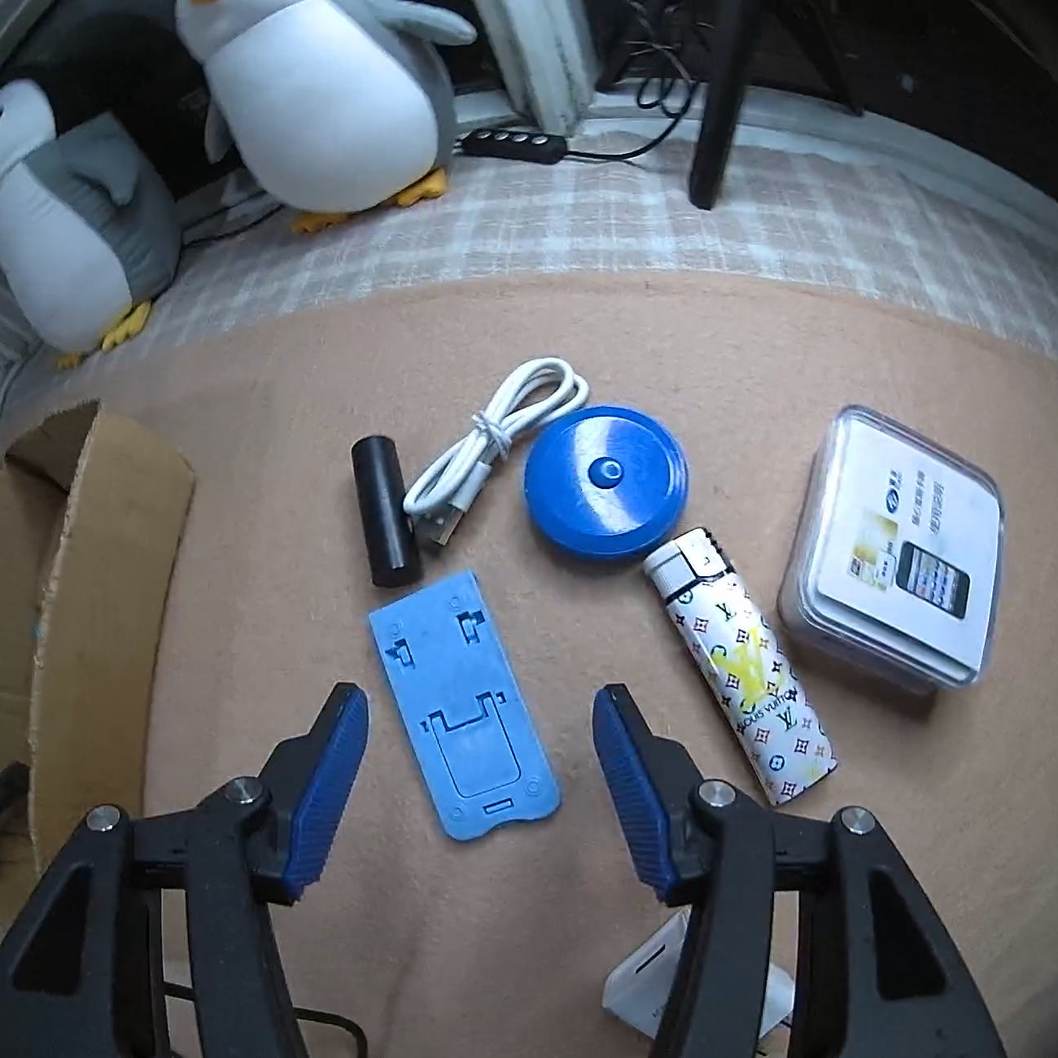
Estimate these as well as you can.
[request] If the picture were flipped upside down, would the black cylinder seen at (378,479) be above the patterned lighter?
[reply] No
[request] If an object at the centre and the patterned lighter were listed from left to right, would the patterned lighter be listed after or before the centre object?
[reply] After
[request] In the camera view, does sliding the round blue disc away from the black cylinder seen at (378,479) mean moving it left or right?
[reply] Right
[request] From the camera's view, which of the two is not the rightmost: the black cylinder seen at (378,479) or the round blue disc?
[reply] The black cylinder
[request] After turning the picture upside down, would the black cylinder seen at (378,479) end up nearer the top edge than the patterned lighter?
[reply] No
